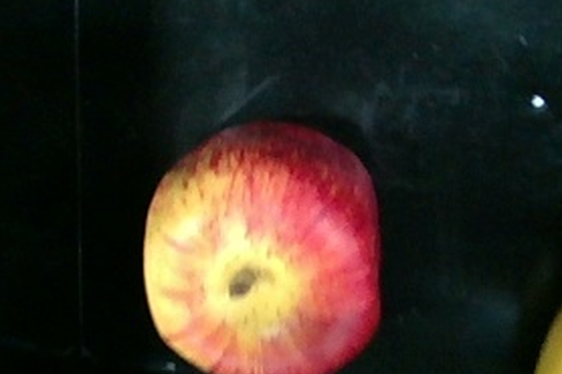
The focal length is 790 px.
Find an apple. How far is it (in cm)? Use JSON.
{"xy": [261, 255], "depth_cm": 19.8}
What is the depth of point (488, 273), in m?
0.263
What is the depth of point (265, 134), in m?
0.221
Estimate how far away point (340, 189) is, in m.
0.206
